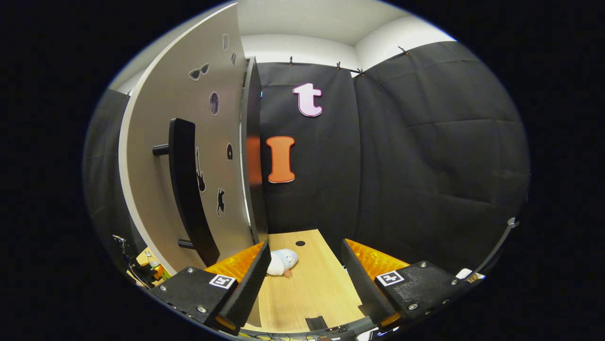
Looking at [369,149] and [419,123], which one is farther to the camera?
[369,149]

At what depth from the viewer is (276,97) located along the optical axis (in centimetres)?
66.5

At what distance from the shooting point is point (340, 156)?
776 millimetres

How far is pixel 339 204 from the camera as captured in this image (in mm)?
825

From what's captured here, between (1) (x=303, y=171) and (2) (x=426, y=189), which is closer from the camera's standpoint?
(2) (x=426, y=189)

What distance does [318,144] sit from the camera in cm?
74.4

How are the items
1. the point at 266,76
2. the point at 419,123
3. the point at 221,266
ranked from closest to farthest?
the point at 221,266
the point at 419,123
the point at 266,76

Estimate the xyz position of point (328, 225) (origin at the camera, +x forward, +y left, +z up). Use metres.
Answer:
(0.837, -0.148, -0.340)

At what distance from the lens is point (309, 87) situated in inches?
26.86

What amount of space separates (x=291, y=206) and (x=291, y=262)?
354 millimetres

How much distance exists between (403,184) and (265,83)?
891 millimetres

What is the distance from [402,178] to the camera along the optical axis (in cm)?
59.1

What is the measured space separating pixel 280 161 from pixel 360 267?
67.2cm

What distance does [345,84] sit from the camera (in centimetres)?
72.4

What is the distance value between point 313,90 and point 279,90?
0.178m

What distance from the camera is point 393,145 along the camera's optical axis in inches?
24.08

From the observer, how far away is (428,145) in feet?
1.461

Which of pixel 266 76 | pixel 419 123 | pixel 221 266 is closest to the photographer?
pixel 221 266

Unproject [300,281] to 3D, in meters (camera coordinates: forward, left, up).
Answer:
(0.396, 0.010, -0.416)

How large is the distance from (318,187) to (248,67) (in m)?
0.675

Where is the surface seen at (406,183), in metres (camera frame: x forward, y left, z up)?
(0.572, -0.467, -0.048)

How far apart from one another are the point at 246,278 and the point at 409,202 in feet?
2.347

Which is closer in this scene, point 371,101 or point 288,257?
point 288,257
